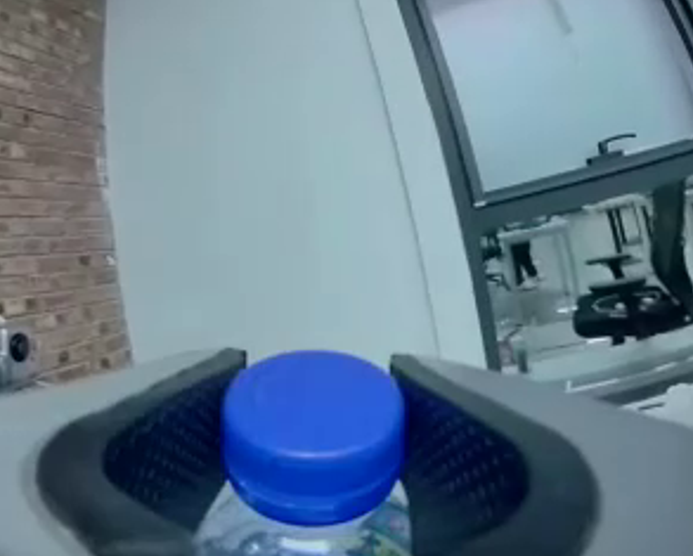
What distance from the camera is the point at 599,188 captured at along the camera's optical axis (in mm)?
890

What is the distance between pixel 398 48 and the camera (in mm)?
728

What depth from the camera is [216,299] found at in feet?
3.343

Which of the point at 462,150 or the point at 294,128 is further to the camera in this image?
the point at 462,150

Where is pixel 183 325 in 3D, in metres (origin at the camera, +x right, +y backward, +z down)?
(-0.502, -1.078, 0.165)

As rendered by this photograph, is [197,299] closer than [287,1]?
No

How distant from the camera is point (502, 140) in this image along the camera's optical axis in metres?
0.985

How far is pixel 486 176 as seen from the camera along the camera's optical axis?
101.6 cm

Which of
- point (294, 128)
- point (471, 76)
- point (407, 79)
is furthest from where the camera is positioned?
point (471, 76)

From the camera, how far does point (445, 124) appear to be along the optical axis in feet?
3.111

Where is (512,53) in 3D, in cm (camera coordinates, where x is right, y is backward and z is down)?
(53.9, -91.8, -66.7)

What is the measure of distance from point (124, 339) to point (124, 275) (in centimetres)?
22.8

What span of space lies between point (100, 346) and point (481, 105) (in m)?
1.462

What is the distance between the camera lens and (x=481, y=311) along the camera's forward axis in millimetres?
993

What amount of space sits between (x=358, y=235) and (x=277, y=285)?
10.11 inches

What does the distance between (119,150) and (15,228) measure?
45.3cm

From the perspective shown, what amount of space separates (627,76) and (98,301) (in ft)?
6.103

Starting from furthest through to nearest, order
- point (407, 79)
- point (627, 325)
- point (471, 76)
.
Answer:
point (627, 325), point (471, 76), point (407, 79)

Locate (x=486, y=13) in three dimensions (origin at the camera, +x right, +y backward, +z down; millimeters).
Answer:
(479, -909, -821)

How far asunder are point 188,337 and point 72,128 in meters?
0.822

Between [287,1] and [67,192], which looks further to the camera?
[67,192]

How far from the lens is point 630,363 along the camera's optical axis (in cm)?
104.9

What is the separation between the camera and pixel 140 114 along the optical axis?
1015mm
